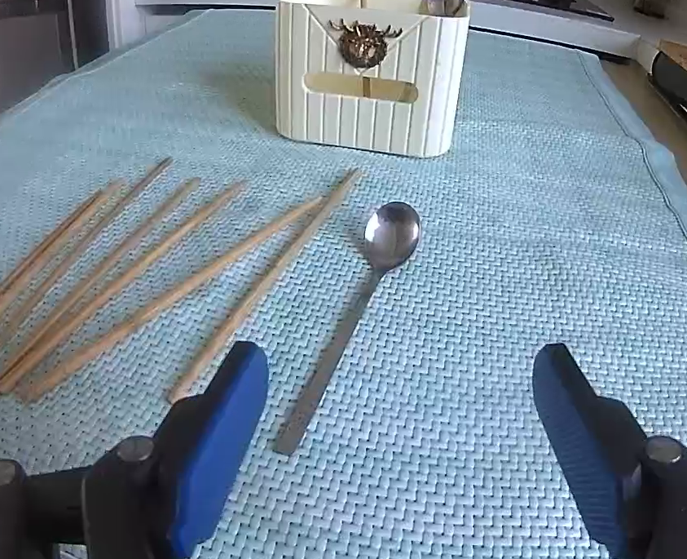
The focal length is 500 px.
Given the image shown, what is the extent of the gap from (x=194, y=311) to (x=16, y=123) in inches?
15.82

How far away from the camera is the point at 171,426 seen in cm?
8.6

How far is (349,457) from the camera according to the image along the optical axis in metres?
0.211

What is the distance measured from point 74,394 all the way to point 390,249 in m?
0.200

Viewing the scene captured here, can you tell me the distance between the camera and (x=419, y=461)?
0.209m

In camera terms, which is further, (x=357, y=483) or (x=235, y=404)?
(x=357, y=483)

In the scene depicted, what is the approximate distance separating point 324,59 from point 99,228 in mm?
221

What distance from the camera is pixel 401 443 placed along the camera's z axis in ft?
0.712

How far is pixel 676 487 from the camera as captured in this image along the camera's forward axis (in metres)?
0.060

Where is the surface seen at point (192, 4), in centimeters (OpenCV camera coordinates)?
(-32.4, -54.6, 88.1)

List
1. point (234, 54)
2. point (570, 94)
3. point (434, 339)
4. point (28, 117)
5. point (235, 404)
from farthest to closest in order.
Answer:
point (234, 54)
point (570, 94)
point (28, 117)
point (434, 339)
point (235, 404)

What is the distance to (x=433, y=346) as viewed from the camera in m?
0.261

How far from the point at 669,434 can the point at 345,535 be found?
16.8cm

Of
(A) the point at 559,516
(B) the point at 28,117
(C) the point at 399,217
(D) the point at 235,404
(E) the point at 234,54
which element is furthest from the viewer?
(E) the point at 234,54

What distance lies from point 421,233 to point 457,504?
0.195 metres

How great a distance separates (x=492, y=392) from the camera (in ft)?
0.780

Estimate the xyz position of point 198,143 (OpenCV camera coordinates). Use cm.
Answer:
(-13.5, -12.0, 43.3)

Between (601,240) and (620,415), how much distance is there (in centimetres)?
29.8

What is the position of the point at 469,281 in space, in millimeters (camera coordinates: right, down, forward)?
(77, 2, 302)

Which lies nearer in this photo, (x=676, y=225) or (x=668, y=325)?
(x=668, y=325)

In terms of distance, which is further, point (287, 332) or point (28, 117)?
point (28, 117)

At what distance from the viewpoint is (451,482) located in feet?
0.656

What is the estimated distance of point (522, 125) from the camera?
47.7cm
